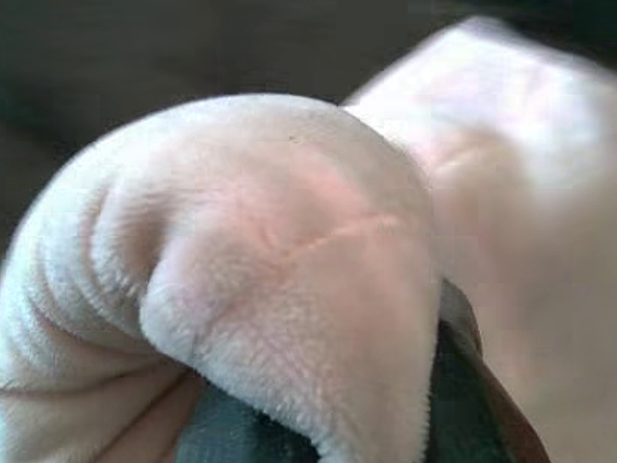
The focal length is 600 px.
### Compute the depth of the pink fabric at x=260, y=245 in camera coordinates. [centimetres]
5.8 centimetres

### What's the depth to pixel x=281, y=276? [centimetres]
5.7 centimetres

### Distance from camera to pixel x=325, y=162: does it exceed 9 centimetres?
No

